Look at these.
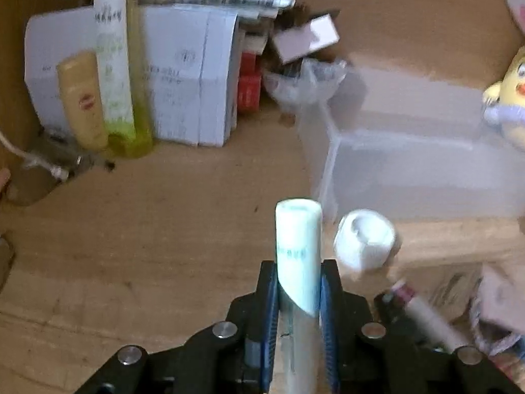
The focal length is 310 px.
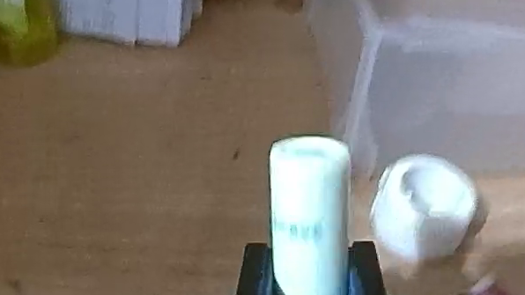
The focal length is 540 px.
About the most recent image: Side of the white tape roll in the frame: right.
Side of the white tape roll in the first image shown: right.
